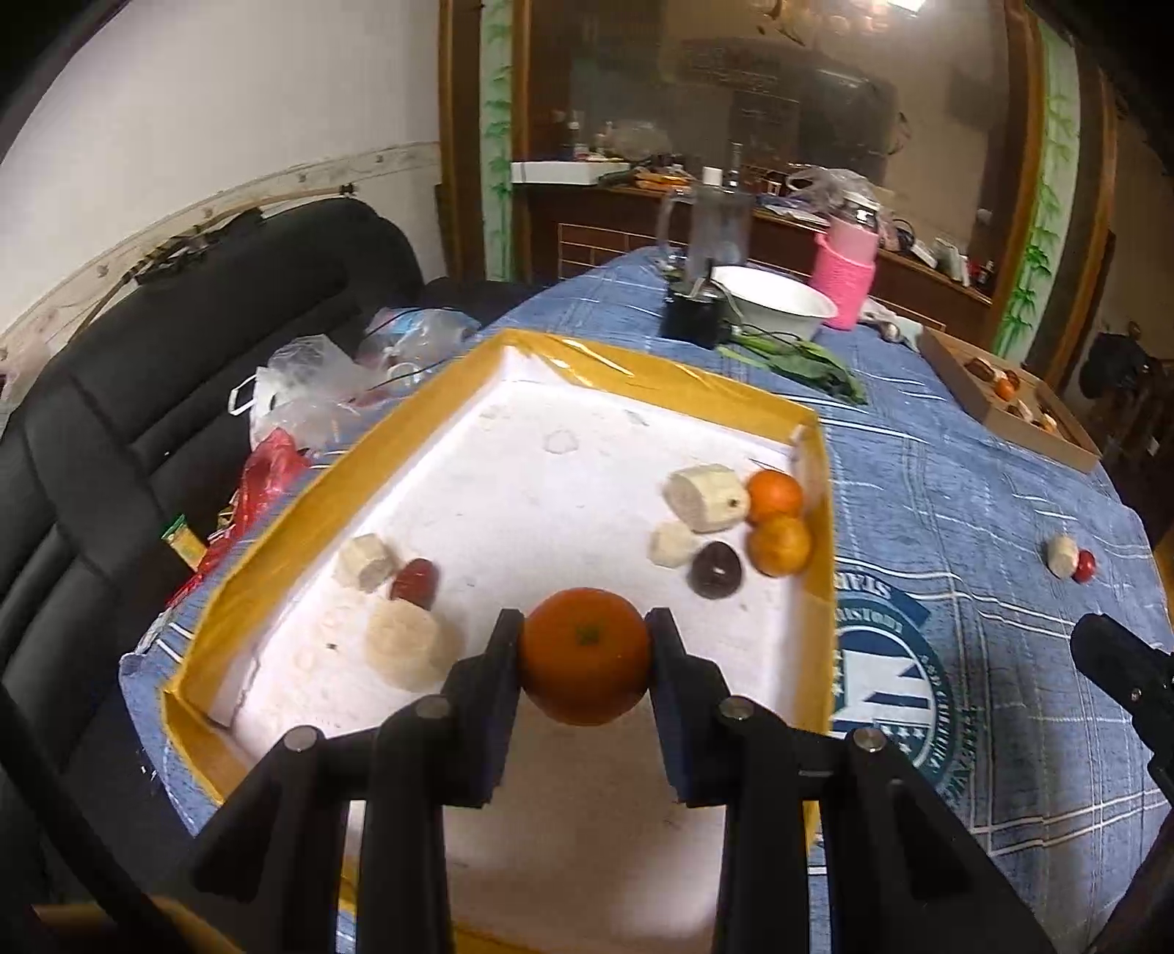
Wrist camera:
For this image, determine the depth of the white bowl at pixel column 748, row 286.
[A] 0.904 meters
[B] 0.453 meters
B

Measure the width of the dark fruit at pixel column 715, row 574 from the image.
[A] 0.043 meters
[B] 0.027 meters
B

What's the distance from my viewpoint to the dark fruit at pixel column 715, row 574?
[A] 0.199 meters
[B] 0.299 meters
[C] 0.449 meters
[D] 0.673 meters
A

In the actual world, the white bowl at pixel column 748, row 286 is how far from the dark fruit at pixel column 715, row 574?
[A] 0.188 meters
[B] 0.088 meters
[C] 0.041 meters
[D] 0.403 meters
D

